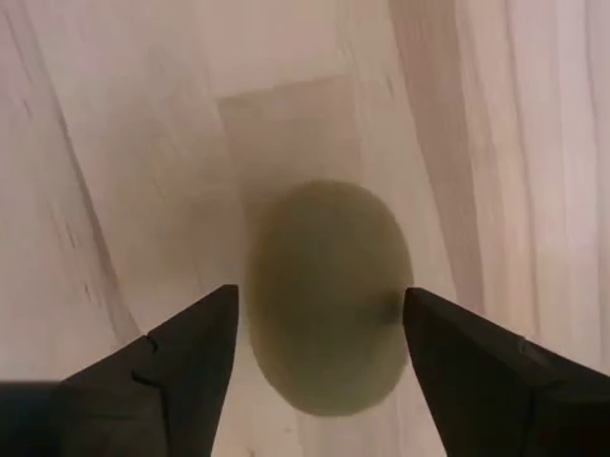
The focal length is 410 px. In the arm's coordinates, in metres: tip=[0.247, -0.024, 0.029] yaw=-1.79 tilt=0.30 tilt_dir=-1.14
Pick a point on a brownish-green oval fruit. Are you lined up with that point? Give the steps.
Brownish-green oval fruit: at (328, 262)
Going straight down, the gripper lands at: (290, 262)
Offset right in the image ≈ 0.013 m
Offset up in the image ≈ 0.000 m
Image right, in the arm's axes = (cos(yaw), sin(yaw)) = (cos(-1.79), sin(-1.79)) = (-0.217, -0.976)
Image up, in the arm's axes = (-sin(yaw), cos(yaw)) = (0.976, -0.217)
Move = offset right · image right + offset up · image up = 0.013 · (-0.217, -0.976) + 0.000 · (0.976, -0.217) = (-0.003, -0.013) m
New position = tip + move = (0.247, -0.024) + (-0.003, -0.013) = (0.244, -0.037) m
Length of the move = √((-0.003)² + (-0.013)²) = 0.013 m
Lined up (within 0.02 m)? 0.013 < 0.02, so yes
